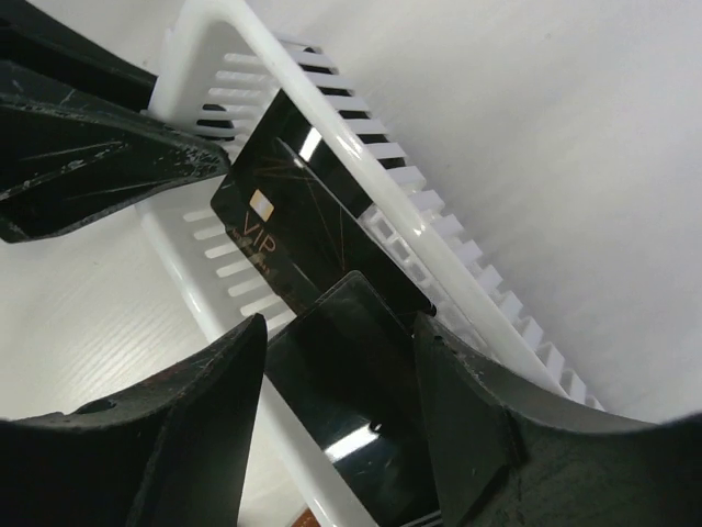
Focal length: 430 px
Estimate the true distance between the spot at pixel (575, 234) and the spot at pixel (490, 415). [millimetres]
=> about 118 millimetres
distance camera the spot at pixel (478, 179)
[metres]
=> about 0.180 metres
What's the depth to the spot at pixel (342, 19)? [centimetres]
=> about 20.5 centimetres
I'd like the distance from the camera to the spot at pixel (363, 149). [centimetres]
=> about 11.2 centimetres
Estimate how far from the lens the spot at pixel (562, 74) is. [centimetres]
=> about 17.1 centimetres
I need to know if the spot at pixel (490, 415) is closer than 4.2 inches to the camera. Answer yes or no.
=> yes
